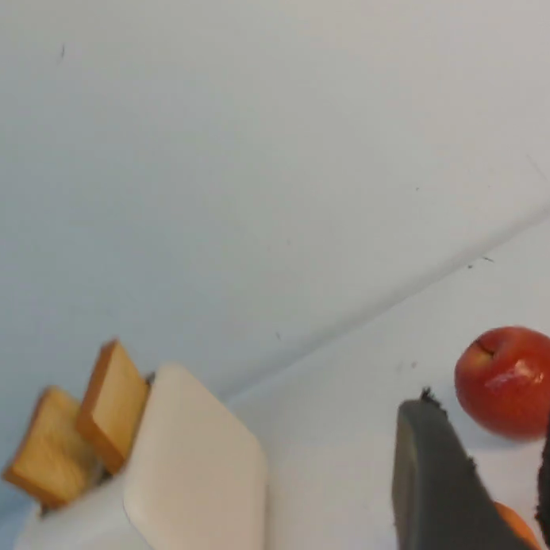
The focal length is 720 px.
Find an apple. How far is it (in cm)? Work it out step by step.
Pixel: (513, 375)
Endpoints: (485, 429), (536, 331)
Apparent size = √((536 - 485)² + (429 - 331)²) = 110 px
True size ≈ 7.6 cm
Depth = focal length × true size / apparent size = 720 × 7.6 / 110 = 49.7 cm
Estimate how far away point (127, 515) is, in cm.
47.6
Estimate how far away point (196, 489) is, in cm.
54.5
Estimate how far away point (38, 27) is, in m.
0.641
